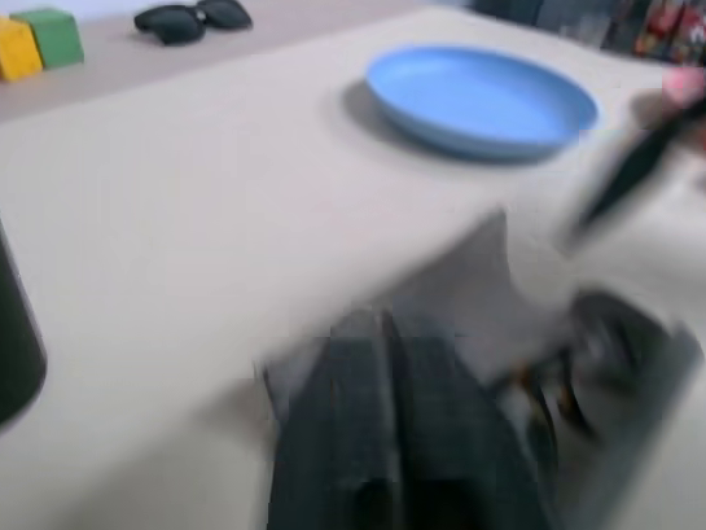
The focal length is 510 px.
estimated depth of pixel x=628, y=516 (millimeters) ... 184
estimated depth of pixel x=413, y=328 (millimeters) ... 80
estimated depth of pixel x=516, y=100 (millimeters) ... 463
estimated depth of pixel x=509, y=66 (millimeters) ... 487
estimated depth of pixel x=680, y=437 (millimeters) ... 213
estimated depth of pixel x=432, y=407 (millimeters) ... 65
pixel x=9, y=446 depth value (millimeters) ... 180
pixel x=628, y=516–pixel x=432, y=407 distance (millimeters) ... 165
